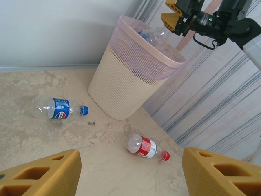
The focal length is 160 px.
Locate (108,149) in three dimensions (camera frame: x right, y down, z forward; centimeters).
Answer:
(-6.3, 16.0, 48.8)

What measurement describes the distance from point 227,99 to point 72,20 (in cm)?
69.9

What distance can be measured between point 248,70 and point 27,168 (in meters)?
0.729

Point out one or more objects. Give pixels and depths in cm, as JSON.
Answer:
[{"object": "blue-label bottle", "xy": [57, 108], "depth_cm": 42.5}, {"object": "red-label bottle", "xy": [145, 147], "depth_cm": 49.1}]

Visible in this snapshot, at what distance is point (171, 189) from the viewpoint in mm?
510

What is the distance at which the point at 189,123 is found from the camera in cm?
73.9

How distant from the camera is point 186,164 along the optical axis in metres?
0.088

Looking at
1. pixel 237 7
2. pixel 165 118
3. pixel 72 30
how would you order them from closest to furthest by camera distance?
pixel 237 7, pixel 72 30, pixel 165 118

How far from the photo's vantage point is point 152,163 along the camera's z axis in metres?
0.546

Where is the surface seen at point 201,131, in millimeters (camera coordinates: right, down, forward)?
(328, 159, 717)

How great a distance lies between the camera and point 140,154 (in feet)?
1.620

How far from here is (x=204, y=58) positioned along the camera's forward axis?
664 mm

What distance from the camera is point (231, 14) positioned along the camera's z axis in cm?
41.7

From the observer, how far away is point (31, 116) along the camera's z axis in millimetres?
426

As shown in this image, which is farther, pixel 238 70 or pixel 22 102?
pixel 238 70

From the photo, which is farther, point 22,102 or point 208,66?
point 208,66

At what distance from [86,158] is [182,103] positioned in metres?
0.502

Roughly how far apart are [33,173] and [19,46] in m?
0.636
